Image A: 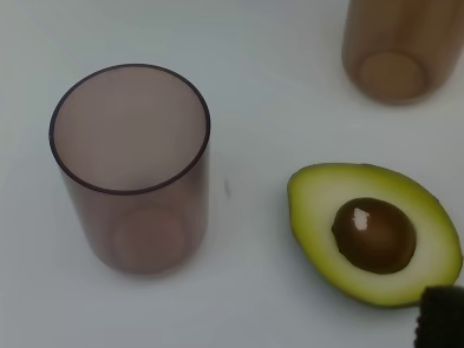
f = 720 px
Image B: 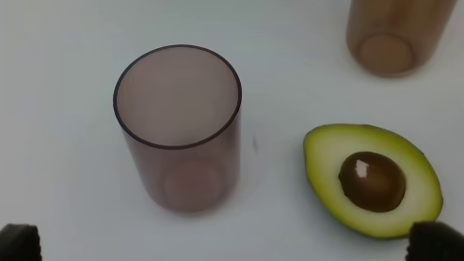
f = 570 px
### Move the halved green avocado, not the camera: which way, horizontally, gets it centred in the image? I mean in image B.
Left

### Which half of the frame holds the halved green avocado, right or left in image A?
Right

